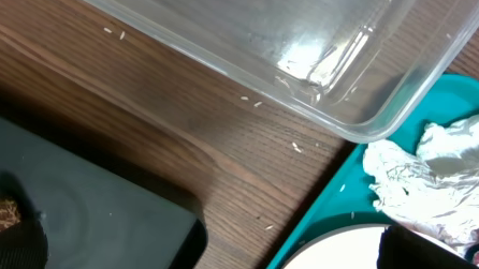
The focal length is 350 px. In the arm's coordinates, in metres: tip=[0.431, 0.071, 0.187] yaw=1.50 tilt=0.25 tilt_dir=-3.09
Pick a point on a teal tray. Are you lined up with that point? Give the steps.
Teal tray: pixel (460, 98)
Where the gripper would land: (219, 107)
Offset right in the picture ≈ 0.185 m
Offset up in the picture ≈ 0.012 m
Picture right, in the arm's axes = (cos(yaw), sin(yaw)) = (cos(1.50), sin(1.50)) = (0.071, 0.997)
Picture up, in the arm's axes = (-sin(yaw), cos(yaw)) = (-0.997, 0.071)
Move = offset right × picture right + offset up × picture up = 0.185 × (0.071, 0.997) + 0.012 × (-0.997, 0.071) = (0.001, 0.185) m
Target = tip + move = (0.431, 0.071) + (0.001, 0.185) = (0.432, 0.256) m
Distance to move = √(0.001² + 0.185²) = 0.185 m
Lined up (within 0.02 m)? 0.185 ≥ 0.02, so no
